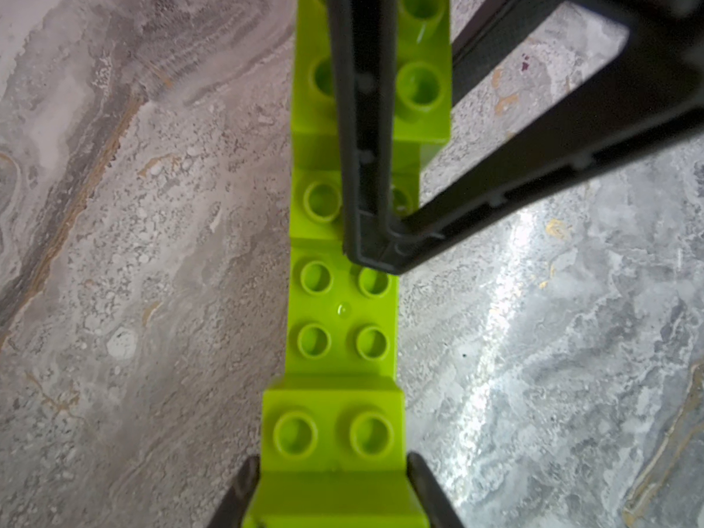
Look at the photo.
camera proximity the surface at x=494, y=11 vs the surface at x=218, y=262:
the surface at x=494, y=11
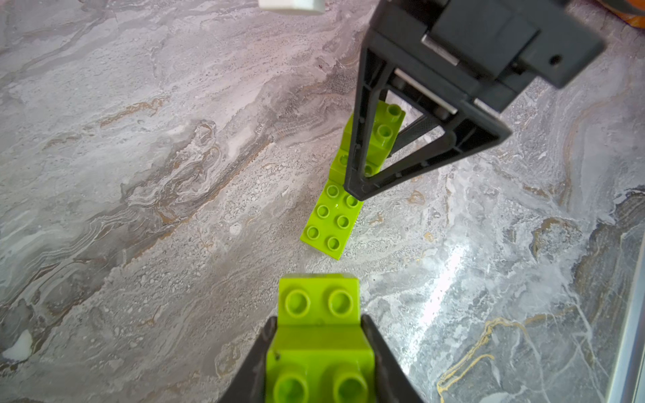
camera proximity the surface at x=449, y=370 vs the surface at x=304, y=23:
the surface at x=449, y=370
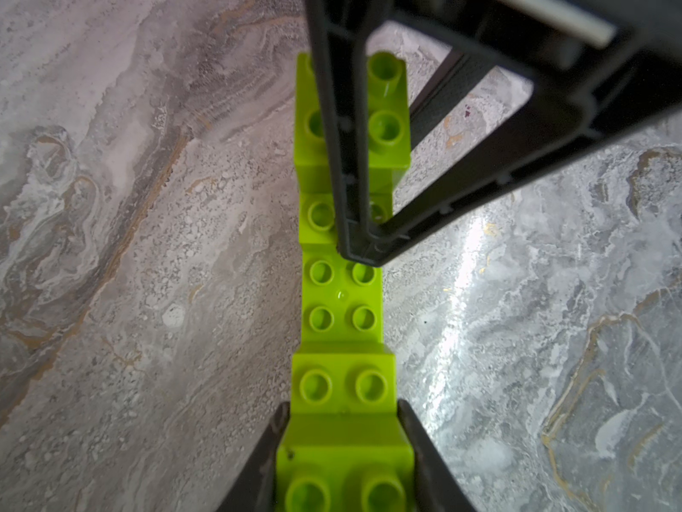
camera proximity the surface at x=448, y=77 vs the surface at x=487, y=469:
the surface at x=448, y=77
